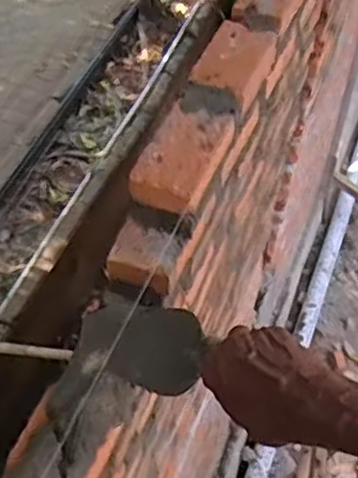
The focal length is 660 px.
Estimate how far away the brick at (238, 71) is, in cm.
90.3
